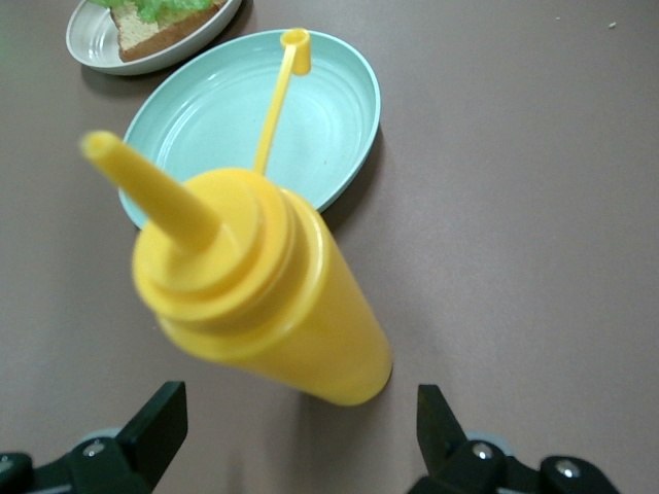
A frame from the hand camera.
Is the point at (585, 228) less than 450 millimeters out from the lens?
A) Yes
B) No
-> A)
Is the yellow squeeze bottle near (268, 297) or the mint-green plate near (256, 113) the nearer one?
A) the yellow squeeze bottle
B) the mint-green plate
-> A)
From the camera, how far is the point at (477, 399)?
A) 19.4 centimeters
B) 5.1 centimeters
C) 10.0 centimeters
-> A)
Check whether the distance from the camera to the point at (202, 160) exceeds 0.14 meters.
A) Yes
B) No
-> A)
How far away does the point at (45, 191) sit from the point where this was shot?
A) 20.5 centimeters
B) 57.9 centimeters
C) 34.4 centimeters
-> C)
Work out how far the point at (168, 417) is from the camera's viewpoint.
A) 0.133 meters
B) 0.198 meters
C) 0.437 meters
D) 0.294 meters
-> A)
